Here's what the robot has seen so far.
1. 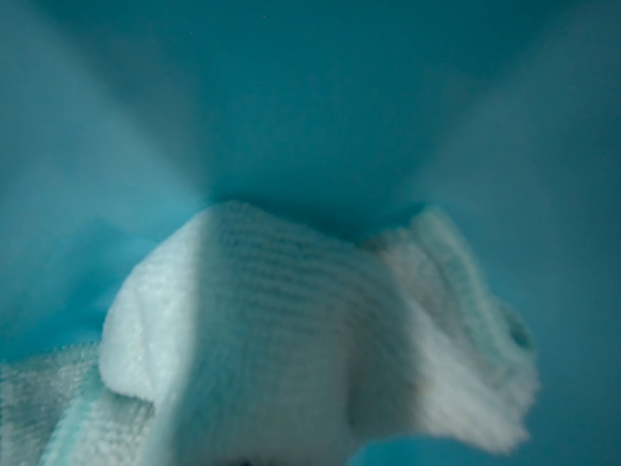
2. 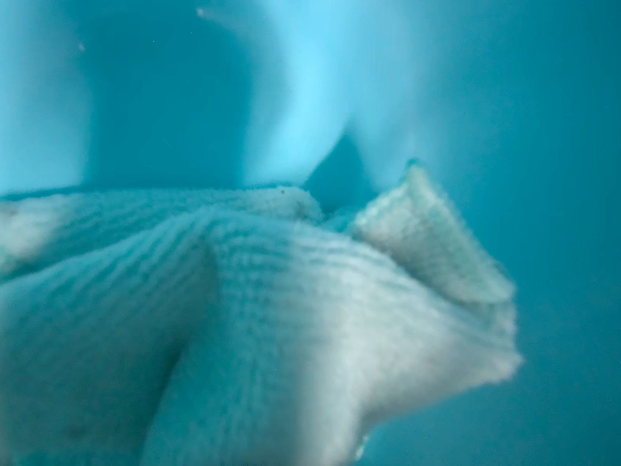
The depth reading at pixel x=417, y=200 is 0.064 m.
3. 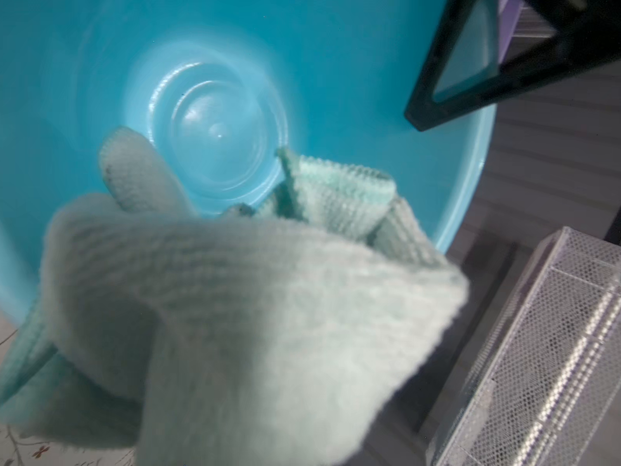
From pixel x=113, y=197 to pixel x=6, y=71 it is 0.047 m.
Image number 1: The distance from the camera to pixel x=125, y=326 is 0.064 m.
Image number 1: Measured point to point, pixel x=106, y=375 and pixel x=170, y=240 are 0.041 m apart.
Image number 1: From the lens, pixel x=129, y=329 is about 0.064 m away.
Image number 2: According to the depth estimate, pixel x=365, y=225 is 0.063 m from the camera.
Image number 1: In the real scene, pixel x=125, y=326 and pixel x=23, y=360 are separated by 0.049 m, point to point.
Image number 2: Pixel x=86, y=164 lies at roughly 0.069 m from the camera.
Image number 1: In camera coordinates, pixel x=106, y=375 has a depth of 0.066 m.
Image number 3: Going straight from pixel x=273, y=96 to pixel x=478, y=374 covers 0.476 m.
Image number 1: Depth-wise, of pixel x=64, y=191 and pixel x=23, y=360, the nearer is pixel x=64, y=191.
